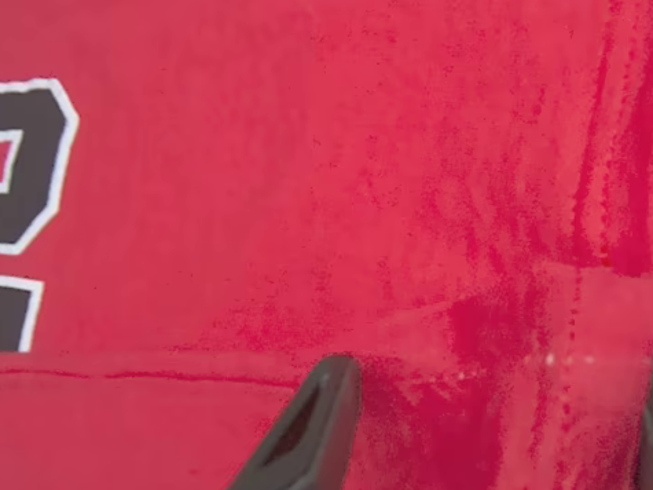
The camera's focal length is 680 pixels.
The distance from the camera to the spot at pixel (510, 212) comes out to 10.9 cm.
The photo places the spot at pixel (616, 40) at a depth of 10.7 cm.
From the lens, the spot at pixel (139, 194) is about 16.0 cm away.
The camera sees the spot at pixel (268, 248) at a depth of 13.7 cm.
